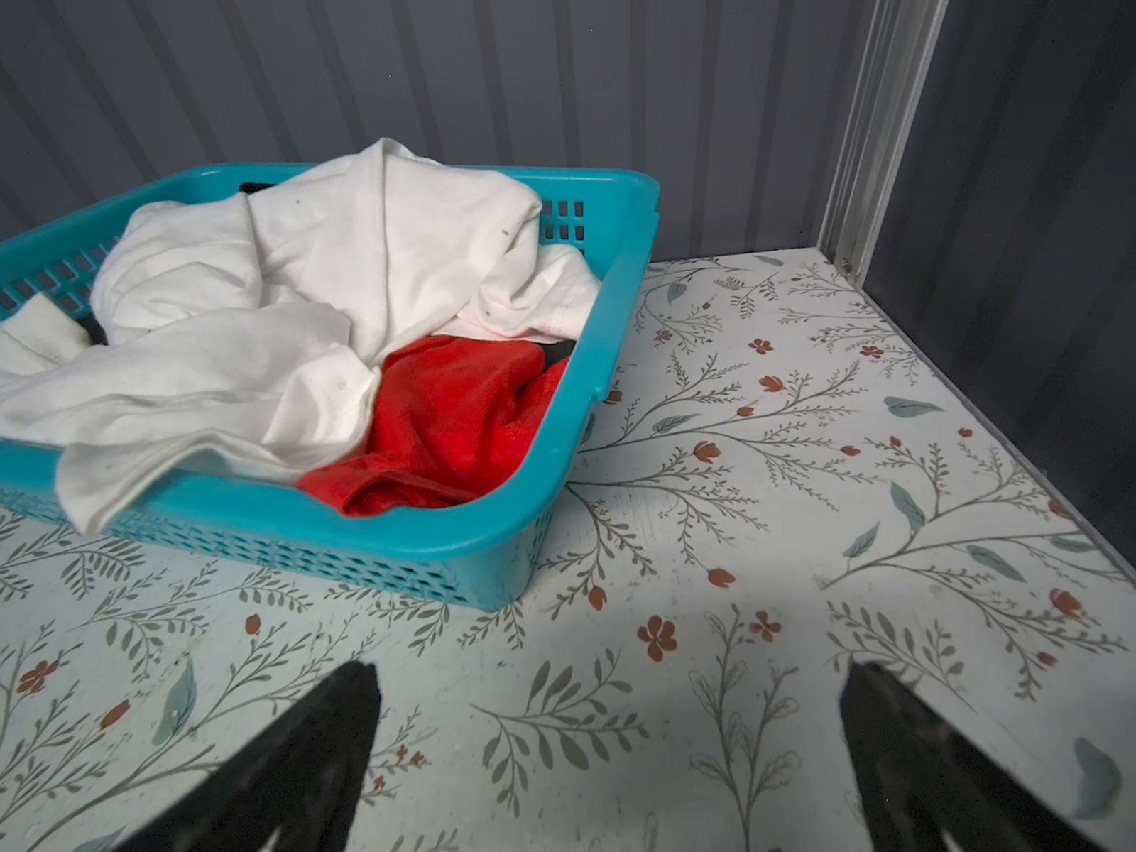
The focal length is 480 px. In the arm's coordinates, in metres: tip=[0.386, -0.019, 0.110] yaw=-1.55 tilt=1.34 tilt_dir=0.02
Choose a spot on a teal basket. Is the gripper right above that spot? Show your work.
Teal basket: pixel (397, 531)
Spot straight below the gripper: (618, 824)
Offset right in the image ≈ -0.051 m
Offset up in the image ≈ 0.033 m
Image right, in the arm's axes = (cos(yaw), sin(yaw)) = (cos(-1.55), sin(-1.55)) = (0.021, -1.000)
Image up, in the arm's axes = (-sin(yaw), cos(yaw)) = (1.000, 0.021)
Move = offset right × image right + offset up × image up = -0.051 × (0.021, -1.000) + 0.033 × (1.000, 0.021) = (0.032, 0.052) m
Target = tip + move = (0.386, -0.019) + (0.032, 0.052) = (0.418, 0.033) m
Distance to move = √(0.032² + 0.052²) = 0.061 m
Lined up (within 0.02 m)? 0.061 ≥ 0.02, so no
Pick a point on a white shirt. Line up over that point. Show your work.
White shirt: pixel (287, 295)
Spot straight below the gripper: (618, 824)
Offset right in the image ≈ -0.158 m
Offset up in the image ≈ 0.179 m
Image right, in the arm's axes = (cos(yaw), sin(yaw)) = (cos(-1.55), sin(-1.55)) = (0.021, -1.000)
Image up, in the arm's axes = (-sin(yaw), cos(yaw)) = (1.000, 0.021)
Move = offset right × image right + offset up × image up = -0.158 × (0.021, -1.000) + 0.179 × (1.000, 0.021) = (0.176, 0.162) m
Target = tip + move = (0.386, -0.019) + (0.176, 0.162) = (0.562, 0.143) m
Distance to move = √(0.176² + 0.162²) = 0.239 m
Lined up to begin with (within 0.02 m)? 0.239 ≥ 0.02, so no
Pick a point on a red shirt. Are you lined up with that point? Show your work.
Red shirt: pixel (456, 419)
Spot straight below the gripper: (618, 824)
Offset right in the image ≈ -0.057 m
Offset up in the image ≈ 0.098 m
Image right, in the arm's axes = (cos(yaw), sin(yaw)) = (cos(-1.55), sin(-1.55)) = (0.021, -1.000)
Image up, in the arm's axes = (-sin(yaw), cos(yaw)) = (1.000, 0.021)
Move = offset right × image right + offset up × image up = -0.057 × (0.021, -1.000) + 0.098 × (1.000, 0.021) = (0.097, 0.059) m
Target = tip + move = (0.386, -0.019) + (0.097, 0.059) = (0.483, 0.040) m
Distance to move = √(0.097² + 0.059²) = 0.114 m
Lined up (within 0.02 m)? 0.114 ≥ 0.02, so no
